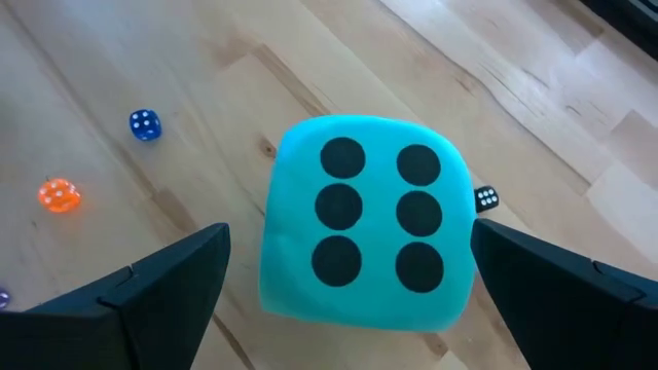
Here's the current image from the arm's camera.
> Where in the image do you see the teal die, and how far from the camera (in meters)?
x=360, y=226, 0.118 m
